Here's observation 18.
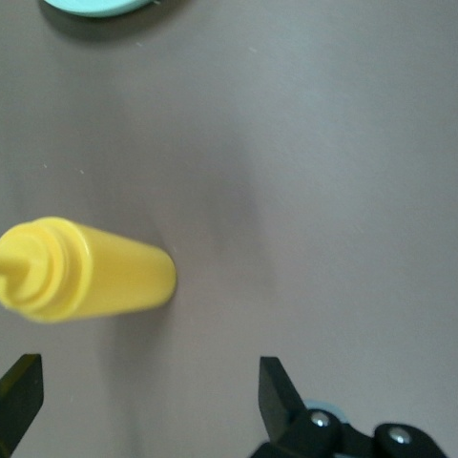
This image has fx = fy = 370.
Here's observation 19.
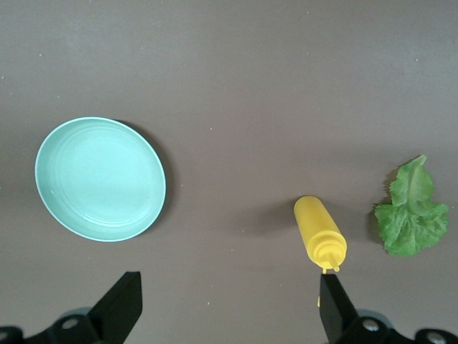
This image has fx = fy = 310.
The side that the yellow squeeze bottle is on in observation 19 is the right.
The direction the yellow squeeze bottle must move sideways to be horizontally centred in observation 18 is right.
